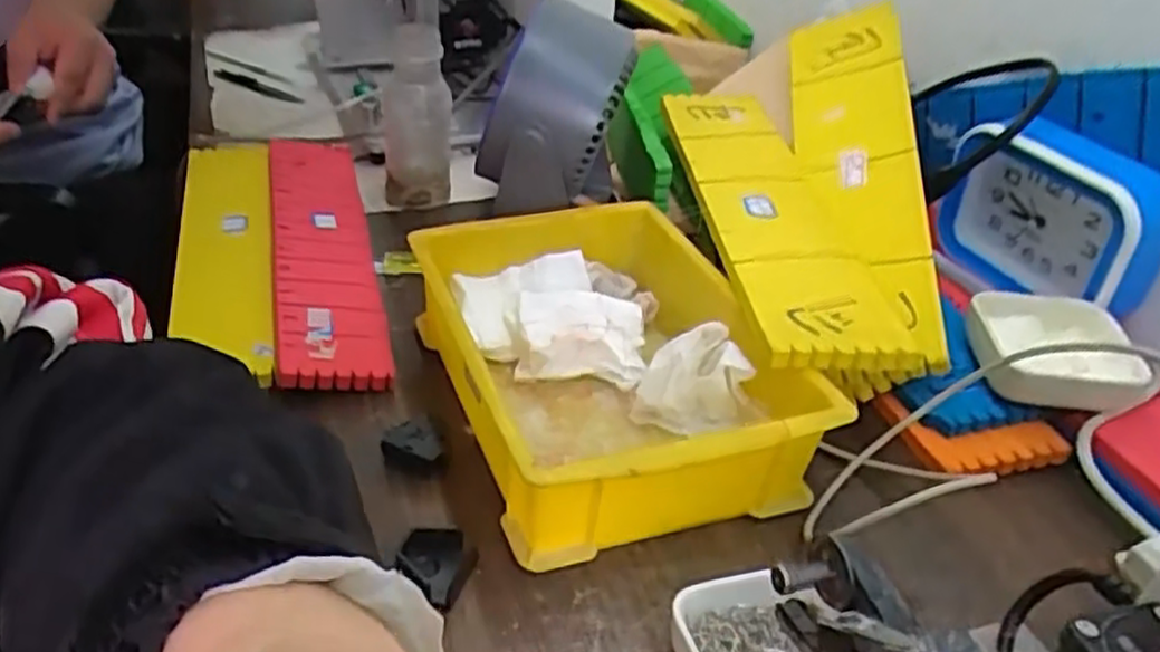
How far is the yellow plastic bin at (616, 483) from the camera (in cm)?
51.6
